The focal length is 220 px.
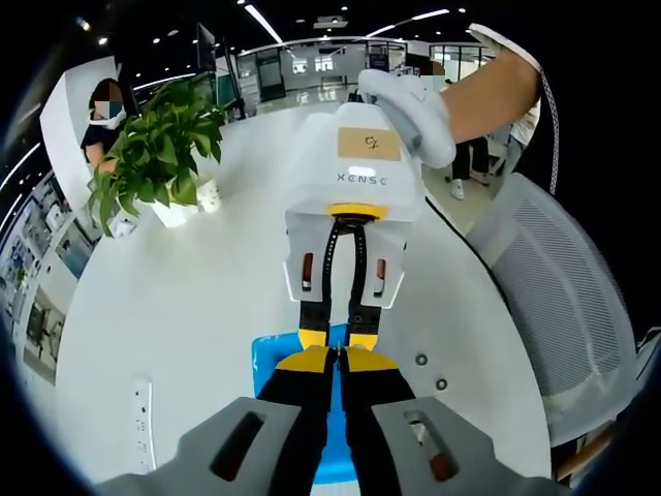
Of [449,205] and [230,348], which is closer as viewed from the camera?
[230,348]

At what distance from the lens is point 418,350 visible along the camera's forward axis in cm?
23.7

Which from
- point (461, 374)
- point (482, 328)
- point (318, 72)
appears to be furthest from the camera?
point (318, 72)

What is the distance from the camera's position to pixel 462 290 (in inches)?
11.25

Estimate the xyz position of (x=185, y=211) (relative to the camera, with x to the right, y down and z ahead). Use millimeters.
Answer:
(-376, -95, 449)

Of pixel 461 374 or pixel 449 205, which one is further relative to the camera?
pixel 449 205

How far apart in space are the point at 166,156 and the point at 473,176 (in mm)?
2341

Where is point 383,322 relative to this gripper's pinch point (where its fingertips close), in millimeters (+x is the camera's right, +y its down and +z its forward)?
(59, 38, 152)

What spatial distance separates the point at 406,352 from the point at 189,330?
1.037 ft

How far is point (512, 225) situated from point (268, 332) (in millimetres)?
426

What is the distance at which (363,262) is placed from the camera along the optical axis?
148 millimetres

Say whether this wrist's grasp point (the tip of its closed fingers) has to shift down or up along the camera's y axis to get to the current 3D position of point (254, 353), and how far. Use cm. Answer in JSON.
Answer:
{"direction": "down", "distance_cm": 5.1}

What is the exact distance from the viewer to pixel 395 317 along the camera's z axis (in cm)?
27.1

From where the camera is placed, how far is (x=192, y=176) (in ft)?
1.24

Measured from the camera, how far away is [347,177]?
80mm

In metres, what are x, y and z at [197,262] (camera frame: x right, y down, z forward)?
(-0.266, 0.027, 0.362)

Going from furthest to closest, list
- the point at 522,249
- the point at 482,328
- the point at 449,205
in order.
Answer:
the point at 449,205
the point at 522,249
the point at 482,328

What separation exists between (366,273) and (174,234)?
51.1 centimetres

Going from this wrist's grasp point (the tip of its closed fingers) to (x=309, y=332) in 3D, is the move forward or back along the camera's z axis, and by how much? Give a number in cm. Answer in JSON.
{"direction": "forward", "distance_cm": 3.3}

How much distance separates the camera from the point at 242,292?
31.3 cm

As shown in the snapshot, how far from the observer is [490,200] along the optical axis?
1.54 m

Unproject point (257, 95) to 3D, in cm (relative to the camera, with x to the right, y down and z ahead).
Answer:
(-190.4, -376.4, 413.7)

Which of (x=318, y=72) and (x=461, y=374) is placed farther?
(x=318, y=72)

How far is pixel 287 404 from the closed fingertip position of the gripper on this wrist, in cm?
6.2

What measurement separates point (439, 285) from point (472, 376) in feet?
0.47

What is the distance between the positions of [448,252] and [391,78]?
0.32 m

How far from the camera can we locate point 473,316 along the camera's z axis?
0.837ft
